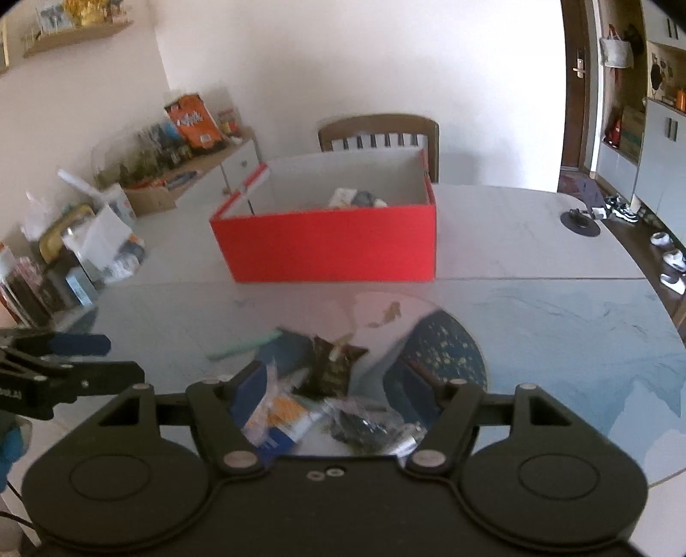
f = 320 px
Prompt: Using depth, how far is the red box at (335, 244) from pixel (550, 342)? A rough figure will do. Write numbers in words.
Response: eleven inches

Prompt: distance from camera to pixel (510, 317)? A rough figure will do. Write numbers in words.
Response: thirteen inches

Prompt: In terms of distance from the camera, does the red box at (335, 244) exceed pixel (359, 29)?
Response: no

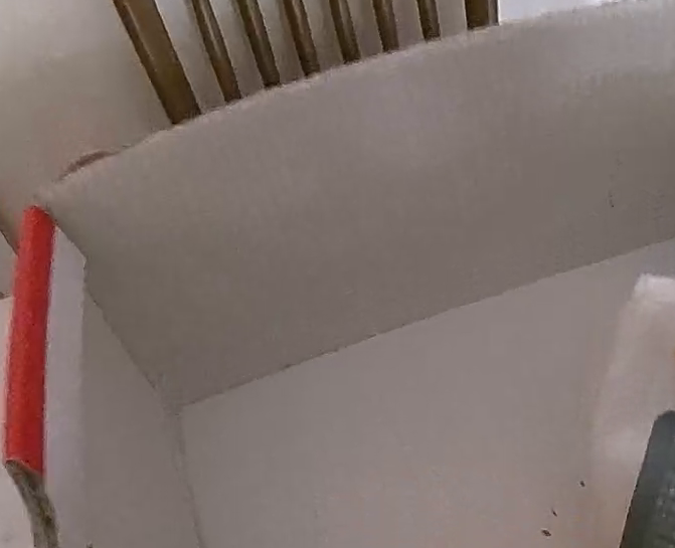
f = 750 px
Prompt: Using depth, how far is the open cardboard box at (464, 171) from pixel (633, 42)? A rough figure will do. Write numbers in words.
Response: three inches

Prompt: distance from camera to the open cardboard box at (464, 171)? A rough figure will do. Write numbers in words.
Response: nine inches

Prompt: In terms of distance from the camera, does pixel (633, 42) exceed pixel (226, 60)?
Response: no

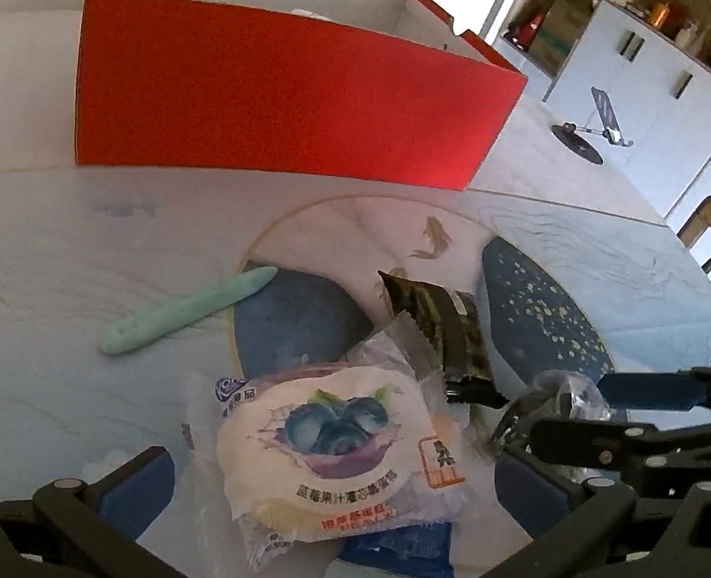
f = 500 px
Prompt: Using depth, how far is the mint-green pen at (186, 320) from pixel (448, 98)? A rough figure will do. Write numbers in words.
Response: eight inches

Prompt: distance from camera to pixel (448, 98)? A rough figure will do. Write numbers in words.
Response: twelve inches

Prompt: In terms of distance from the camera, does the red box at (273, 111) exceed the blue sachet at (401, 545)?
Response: yes

